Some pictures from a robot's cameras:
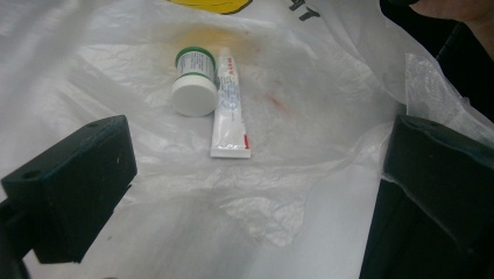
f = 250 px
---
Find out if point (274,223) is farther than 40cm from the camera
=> Nope
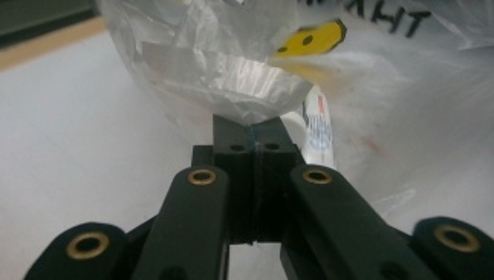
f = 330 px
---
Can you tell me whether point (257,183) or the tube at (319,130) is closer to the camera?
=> Point (257,183)
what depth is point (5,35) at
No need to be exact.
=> 139cm
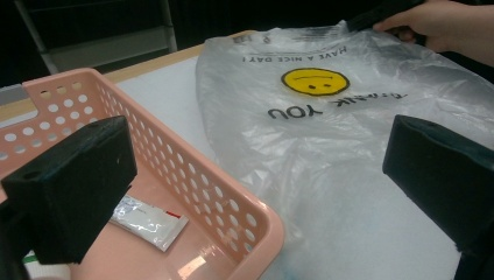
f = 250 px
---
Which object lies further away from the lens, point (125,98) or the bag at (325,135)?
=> The bag at (325,135)
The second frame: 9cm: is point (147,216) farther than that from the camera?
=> Yep
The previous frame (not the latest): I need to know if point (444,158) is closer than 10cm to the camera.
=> Nope
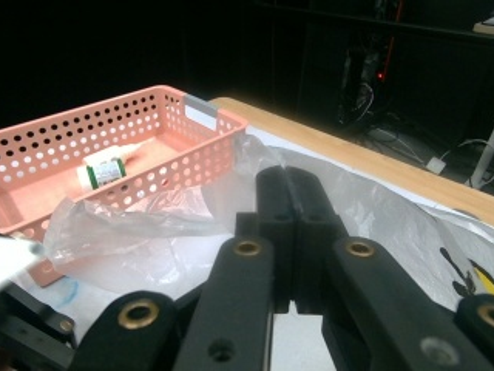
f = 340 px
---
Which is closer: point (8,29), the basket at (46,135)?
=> The basket at (46,135)
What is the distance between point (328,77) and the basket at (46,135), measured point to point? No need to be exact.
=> 138cm
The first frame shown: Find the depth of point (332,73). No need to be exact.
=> 31cm
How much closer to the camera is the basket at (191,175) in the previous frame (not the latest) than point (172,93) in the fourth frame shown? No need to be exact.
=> 34cm
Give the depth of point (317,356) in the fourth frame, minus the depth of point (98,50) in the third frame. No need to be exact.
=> -123cm
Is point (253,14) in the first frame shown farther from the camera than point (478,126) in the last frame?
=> Nope
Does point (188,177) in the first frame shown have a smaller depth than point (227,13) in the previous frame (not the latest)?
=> Yep
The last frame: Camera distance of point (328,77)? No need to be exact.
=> 159cm
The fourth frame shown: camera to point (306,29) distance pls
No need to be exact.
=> 149cm
